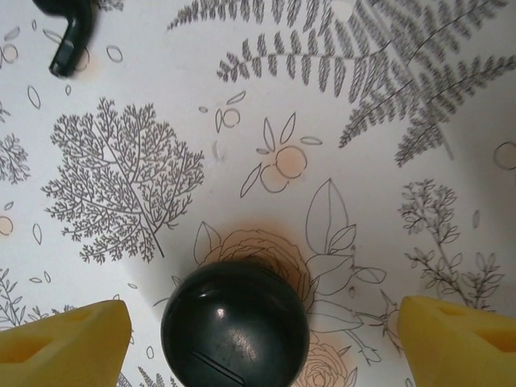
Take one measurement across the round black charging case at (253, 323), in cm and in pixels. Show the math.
Actual size ≈ 4.8 cm
Edges: (161, 323), (307, 323)
Apparent size = 307 - 161 = 146 px
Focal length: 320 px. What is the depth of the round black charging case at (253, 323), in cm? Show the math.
Distance = focal length × actual size / apparent size = 320 × 4.8 / 146 = 10.5 cm
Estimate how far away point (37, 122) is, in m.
0.11
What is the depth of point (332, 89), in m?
0.10
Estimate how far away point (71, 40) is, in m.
0.10
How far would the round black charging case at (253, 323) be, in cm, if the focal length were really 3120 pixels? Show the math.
Distance = focal length × actual size / apparent size = 3120 × 4.8 / 146 = 102.6 cm
